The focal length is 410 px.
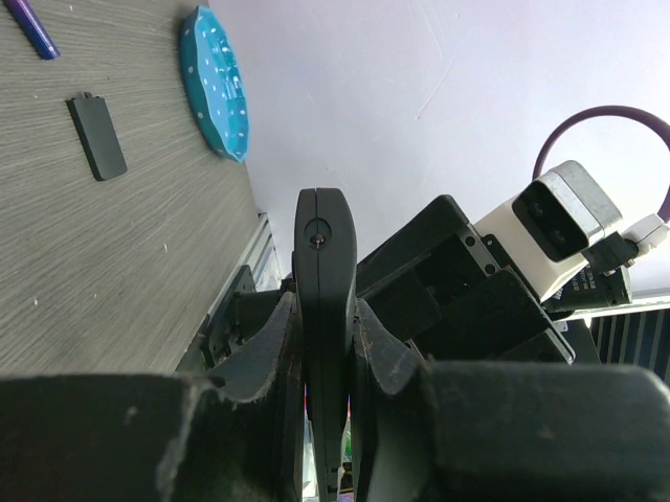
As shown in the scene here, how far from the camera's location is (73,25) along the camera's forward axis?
28.6 centimetres

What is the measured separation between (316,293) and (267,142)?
0.67 meters

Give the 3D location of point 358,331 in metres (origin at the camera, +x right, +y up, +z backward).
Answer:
(0.006, -0.019, -0.102)

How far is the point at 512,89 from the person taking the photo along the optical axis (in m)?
0.69

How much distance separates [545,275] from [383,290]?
91mm

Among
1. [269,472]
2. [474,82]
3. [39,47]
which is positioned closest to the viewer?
[269,472]

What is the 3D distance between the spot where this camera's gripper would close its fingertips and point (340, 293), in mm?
56

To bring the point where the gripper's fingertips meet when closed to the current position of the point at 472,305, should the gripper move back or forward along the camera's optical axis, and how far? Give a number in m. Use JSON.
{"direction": "forward", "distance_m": 0.082}

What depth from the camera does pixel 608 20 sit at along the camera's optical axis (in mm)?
646

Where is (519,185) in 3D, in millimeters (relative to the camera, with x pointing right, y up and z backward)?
(343, 126, -763)

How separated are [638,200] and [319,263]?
2.920 feet

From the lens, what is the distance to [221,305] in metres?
0.49

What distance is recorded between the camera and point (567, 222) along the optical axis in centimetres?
20.4

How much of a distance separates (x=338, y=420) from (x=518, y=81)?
2.407ft

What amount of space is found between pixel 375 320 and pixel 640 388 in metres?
0.08

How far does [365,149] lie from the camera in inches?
28.93

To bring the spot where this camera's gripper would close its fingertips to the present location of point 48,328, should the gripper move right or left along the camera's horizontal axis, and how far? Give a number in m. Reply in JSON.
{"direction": "left", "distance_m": 0.159}

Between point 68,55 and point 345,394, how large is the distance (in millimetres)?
301

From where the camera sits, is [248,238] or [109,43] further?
[248,238]

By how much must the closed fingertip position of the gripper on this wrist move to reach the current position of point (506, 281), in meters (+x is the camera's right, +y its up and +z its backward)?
(0.097, 0.003, -0.075)

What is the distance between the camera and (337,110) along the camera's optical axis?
0.70 m

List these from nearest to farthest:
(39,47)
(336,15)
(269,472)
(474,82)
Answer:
(269,472) < (39,47) < (336,15) < (474,82)

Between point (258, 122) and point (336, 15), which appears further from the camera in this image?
point (258, 122)

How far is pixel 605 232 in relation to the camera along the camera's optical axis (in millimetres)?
199

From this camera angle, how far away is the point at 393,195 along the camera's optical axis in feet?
2.54

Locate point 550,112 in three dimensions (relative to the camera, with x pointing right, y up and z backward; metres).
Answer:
(0.372, 0.245, -0.707)
